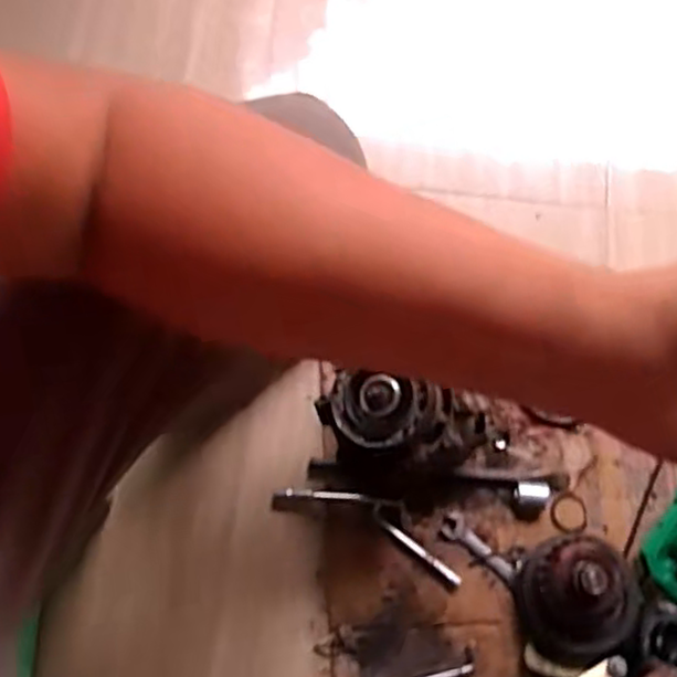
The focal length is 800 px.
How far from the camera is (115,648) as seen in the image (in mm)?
805

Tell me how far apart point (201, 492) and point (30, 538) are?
0.41 metres

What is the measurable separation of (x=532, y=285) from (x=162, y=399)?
223 millimetres

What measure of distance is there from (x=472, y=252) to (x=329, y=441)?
1.830 ft

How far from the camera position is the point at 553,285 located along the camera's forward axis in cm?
28.8

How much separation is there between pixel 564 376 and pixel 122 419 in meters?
0.25

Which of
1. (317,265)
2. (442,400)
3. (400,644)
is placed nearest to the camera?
(317,265)

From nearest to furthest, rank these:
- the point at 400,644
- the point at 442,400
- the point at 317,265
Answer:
1. the point at 317,265
2. the point at 442,400
3. the point at 400,644

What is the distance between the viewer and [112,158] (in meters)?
0.30

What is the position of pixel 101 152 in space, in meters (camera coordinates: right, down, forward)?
(-0.088, -0.069, 0.297)

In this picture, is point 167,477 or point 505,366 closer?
point 505,366

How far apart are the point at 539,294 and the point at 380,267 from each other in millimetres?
59

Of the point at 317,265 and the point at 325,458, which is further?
the point at 325,458

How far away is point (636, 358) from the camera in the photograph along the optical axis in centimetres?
27.7

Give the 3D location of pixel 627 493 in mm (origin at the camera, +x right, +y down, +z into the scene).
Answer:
(307, 164, 844)

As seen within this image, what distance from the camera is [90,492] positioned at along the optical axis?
1.464 ft

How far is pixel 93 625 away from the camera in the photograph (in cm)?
80.8

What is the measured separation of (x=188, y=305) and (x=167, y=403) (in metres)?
0.12

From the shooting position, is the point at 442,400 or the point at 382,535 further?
the point at 382,535

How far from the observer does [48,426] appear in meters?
0.43

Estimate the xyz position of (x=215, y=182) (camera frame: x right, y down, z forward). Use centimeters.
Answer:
(-4.6, -5.9, 30.2)

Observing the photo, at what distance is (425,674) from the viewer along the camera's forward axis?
784mm

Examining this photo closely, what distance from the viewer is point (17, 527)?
42.5 centimetres
